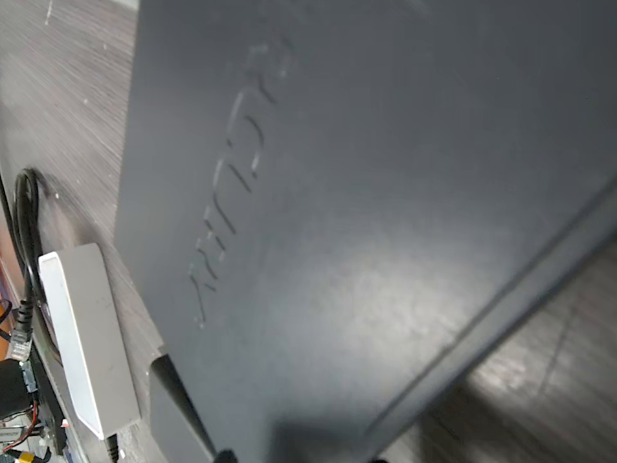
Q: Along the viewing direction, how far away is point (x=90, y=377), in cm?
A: Around 24.0 cm.
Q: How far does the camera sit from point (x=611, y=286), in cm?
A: Approximately 6.4 cm.
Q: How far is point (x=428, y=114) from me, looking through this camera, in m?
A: Its depth is about 0.052 m.
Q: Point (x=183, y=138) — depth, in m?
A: It's 0.097 m away.
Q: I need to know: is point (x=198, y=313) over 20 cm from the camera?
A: Nope
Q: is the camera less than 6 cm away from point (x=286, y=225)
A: Nope
